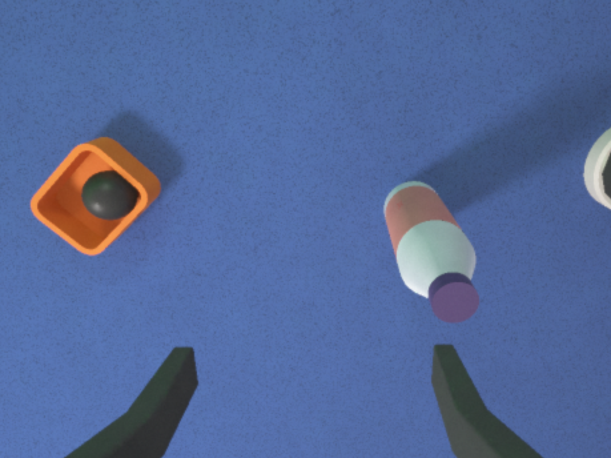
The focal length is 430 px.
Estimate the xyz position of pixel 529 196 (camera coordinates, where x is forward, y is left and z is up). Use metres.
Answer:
(0.404, -0.223, 0.032)

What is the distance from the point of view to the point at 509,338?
0.470 metres

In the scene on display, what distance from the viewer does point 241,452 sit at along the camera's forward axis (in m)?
0.565

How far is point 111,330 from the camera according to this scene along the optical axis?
50.3 cm

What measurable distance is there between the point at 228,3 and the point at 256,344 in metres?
0.348

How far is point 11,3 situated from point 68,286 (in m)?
0.271

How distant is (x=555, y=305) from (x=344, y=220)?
25.6 cm

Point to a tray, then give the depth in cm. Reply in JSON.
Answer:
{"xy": [67, 201], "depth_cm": 44.1}

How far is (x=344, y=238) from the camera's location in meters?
0.438

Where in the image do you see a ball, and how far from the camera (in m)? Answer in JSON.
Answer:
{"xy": [109, 195], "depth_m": 0.389}

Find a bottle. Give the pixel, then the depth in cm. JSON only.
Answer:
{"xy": [431, 250], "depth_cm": 28.7}

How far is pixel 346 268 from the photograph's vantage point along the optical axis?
45.0 cm

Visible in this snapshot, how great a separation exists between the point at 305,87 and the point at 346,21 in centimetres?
6.5

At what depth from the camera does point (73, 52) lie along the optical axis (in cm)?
38.9

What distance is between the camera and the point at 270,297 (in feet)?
1.546

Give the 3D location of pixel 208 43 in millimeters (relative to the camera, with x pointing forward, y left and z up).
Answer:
(376, 82, 160)

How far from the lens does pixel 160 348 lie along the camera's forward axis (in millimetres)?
508
